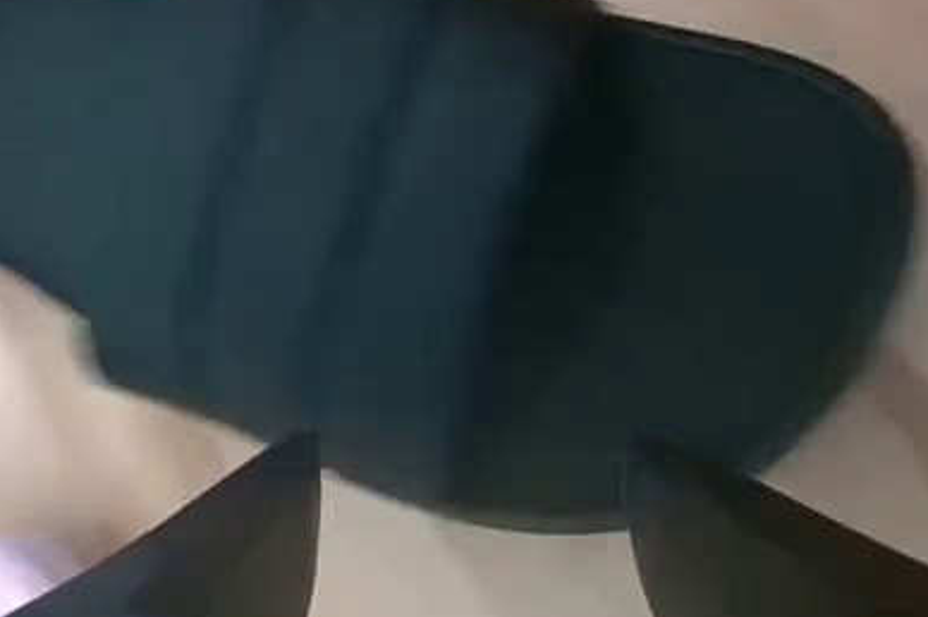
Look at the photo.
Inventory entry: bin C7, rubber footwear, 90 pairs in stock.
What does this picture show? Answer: A blurry close-up of a dark slide sandal on a pale surface, with two dark gripper fingers at the bottom edge.
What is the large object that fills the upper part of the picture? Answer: It is a dark slide sandal.
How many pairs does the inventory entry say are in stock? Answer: The entry says 90 pairs are in stock.
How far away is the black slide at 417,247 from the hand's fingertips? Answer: 3.5 centimeters
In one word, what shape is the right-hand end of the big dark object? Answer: Rounded
